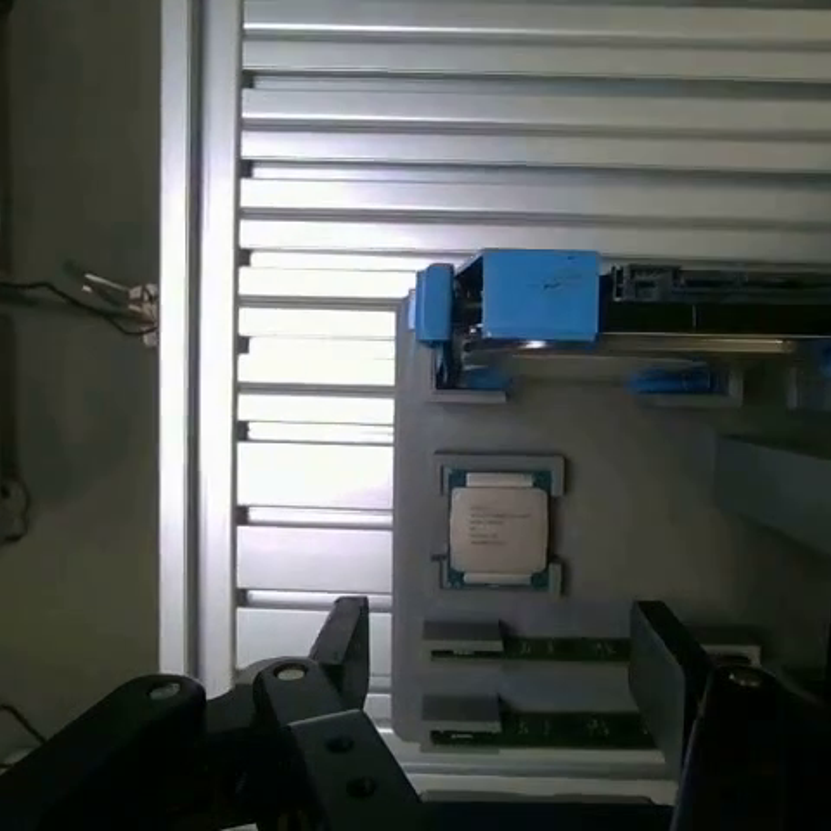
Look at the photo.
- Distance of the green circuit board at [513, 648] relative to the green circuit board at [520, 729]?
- ~3.8 cm
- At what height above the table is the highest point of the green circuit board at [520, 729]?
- ~2.1 cm
